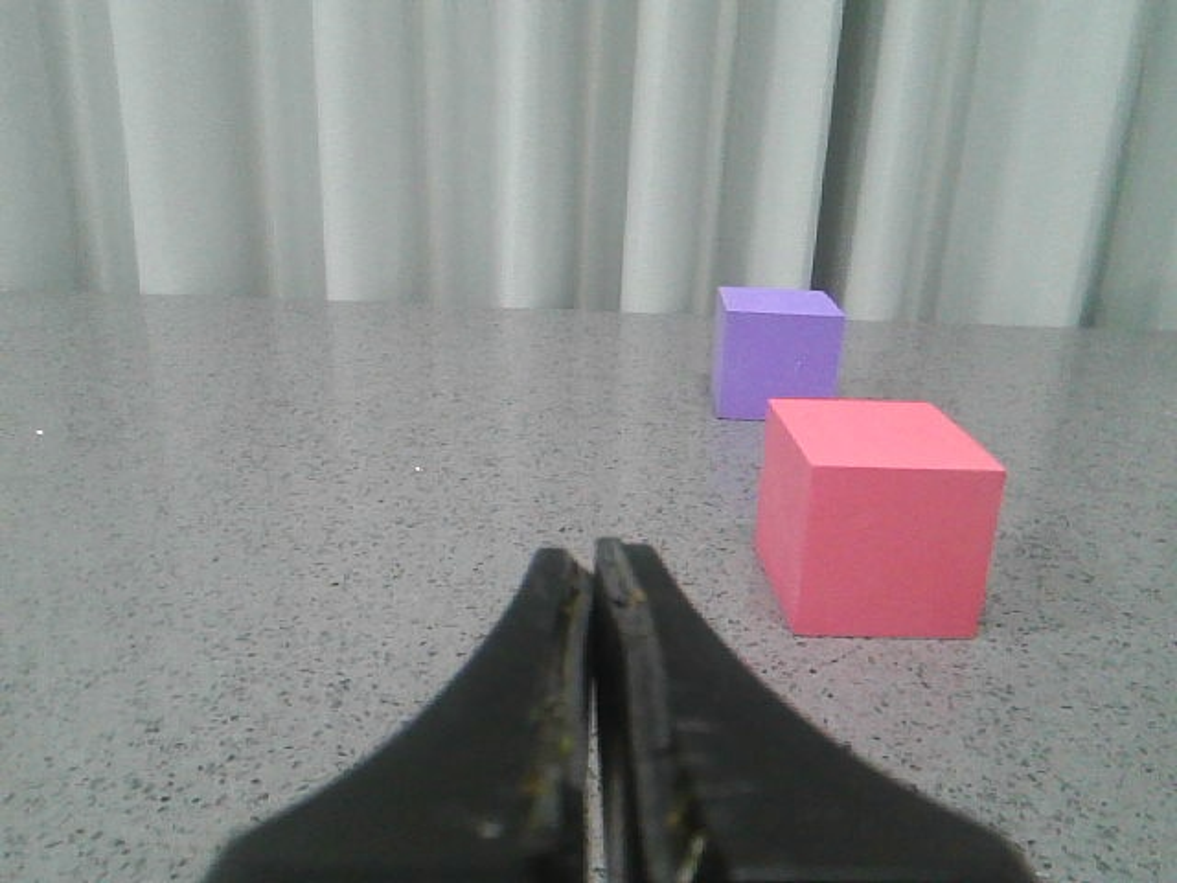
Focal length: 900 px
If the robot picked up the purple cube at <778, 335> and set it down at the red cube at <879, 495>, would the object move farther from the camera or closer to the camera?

Closer

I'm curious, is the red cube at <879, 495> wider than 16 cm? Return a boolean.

False

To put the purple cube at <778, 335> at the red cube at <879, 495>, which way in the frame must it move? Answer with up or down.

Down

